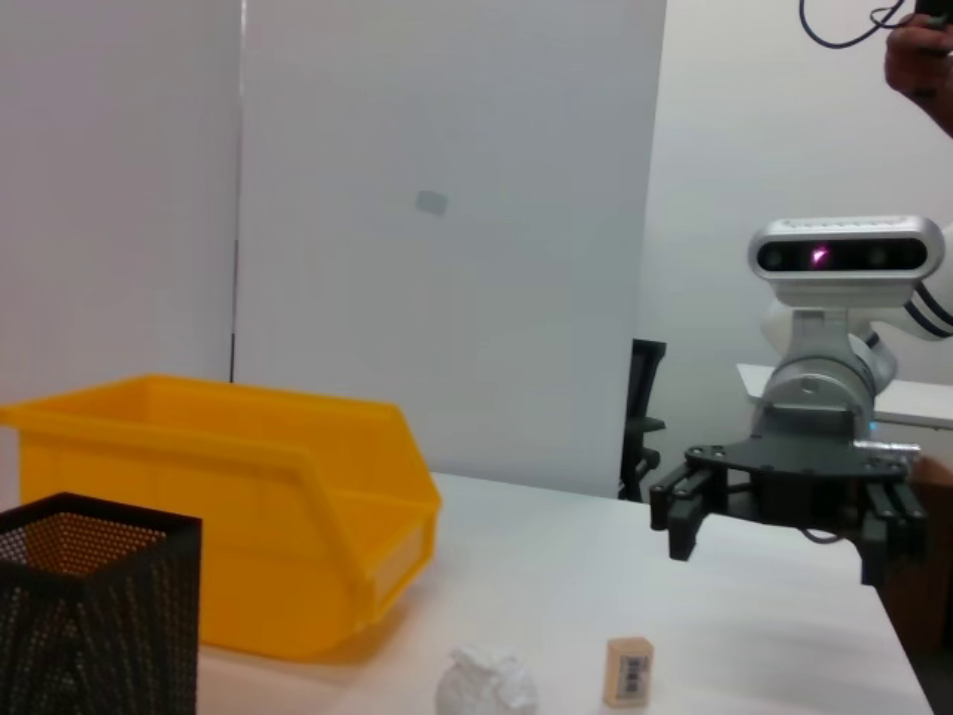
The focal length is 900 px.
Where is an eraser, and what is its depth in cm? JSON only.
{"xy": [629, 672], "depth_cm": 45.2}
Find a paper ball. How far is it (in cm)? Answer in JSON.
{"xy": [484, 687], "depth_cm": 41.5}
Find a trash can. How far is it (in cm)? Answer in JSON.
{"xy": [225, 508], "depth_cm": 46.9}
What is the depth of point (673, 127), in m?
2.585
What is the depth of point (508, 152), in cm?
83.4
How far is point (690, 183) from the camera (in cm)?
260.0
